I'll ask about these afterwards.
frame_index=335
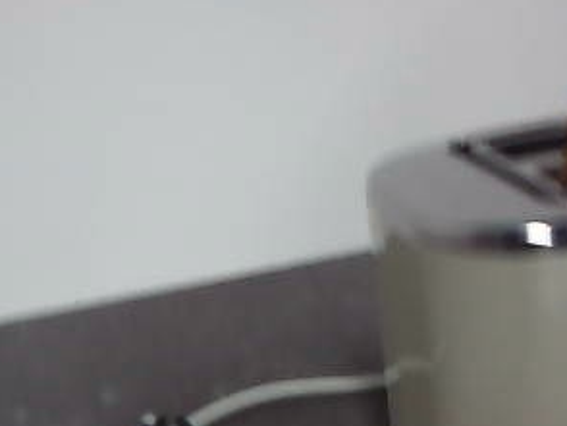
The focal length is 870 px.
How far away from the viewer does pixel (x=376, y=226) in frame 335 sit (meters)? The depth is 0.42 metres.
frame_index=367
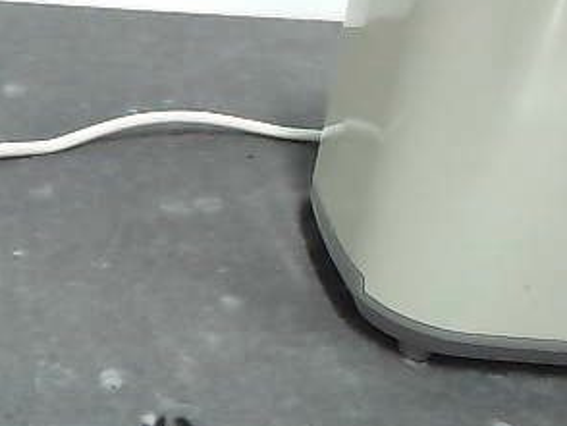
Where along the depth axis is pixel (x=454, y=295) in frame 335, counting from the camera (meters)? That's 0.34 metres.
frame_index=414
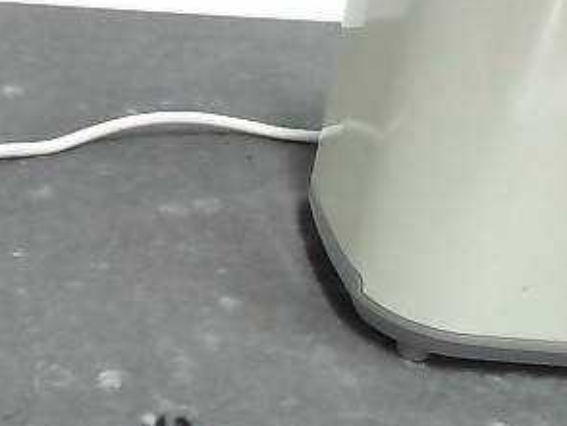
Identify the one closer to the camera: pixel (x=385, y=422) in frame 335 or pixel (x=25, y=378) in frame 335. Looks like pixel (x=385, y=422) in frame 335.
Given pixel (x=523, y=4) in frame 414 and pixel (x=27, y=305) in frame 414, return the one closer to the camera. Pretty sure it's pixel (x=523, y=4) in frame 414.
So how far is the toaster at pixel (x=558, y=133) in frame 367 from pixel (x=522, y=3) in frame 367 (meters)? Around 0.04 metres.
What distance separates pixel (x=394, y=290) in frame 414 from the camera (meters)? Its depth is about 0.35 metres.
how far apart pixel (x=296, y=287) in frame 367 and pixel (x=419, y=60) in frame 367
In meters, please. I'd say 0.13 metres.
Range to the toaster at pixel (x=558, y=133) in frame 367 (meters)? Its depth is about 0.30 metres.
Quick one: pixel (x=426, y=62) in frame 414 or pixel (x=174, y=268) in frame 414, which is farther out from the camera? Pixel (x=174, y=268) in frame 414 is further.
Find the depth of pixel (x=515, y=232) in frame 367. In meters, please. It's 0.32 metres away.
